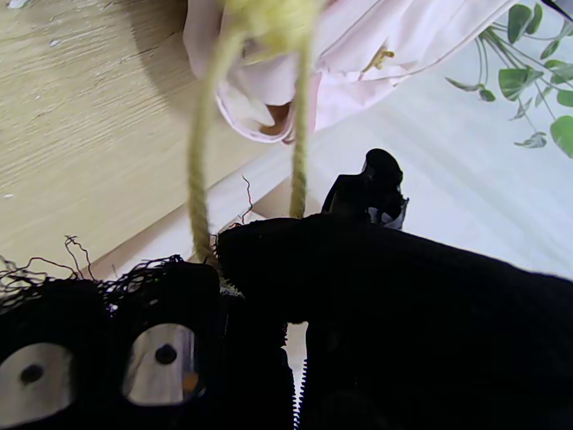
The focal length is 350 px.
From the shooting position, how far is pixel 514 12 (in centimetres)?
91.4

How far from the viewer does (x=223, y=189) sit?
0.52 meters

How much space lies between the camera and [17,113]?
170 mm

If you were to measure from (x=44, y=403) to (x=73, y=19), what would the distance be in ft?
0.56

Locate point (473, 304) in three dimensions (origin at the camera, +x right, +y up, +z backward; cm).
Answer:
(3.3, -1.6, -6.7)

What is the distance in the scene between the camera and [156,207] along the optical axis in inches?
16.90

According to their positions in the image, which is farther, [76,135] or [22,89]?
[76,135]

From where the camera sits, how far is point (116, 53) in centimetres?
18.9

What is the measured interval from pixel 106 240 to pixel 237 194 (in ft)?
0.68

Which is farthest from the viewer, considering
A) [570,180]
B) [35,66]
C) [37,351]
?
[570,180]

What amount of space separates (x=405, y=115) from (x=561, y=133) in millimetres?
428

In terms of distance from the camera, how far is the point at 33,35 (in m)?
0.14

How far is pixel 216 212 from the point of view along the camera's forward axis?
1.680ft

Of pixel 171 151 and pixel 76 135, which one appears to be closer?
pixel 76 135

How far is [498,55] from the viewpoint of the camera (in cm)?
91.1

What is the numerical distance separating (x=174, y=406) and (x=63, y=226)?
0.30 metres

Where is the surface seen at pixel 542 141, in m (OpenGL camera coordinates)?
(0.561, 0.163, -0.840)
